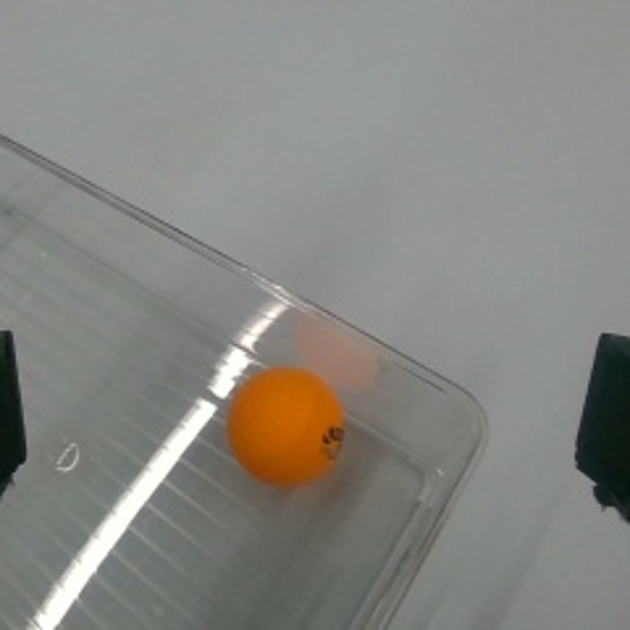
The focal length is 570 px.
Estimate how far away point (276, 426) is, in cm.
17.7
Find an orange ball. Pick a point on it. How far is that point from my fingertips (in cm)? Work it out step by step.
Where the fingertips would meet: at (301, 347), depth: about 11.2 cm
Orange ball: at (284, 429), depth: about 17.7 cm
Forward = object depth - fingertip depth = 17.7 - 11.2 = 6.5 cm
Right of the fingertips: about 0.1 cm
Down from the fingertips: about 2.9 cm
Total distance = sqrt(forward^2 + right^2 + down^2) = sqrt(6.5^2 + 0.1^2 + 2.9^2) = 7.1 cm
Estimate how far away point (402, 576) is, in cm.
19.0
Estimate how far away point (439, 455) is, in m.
0.205
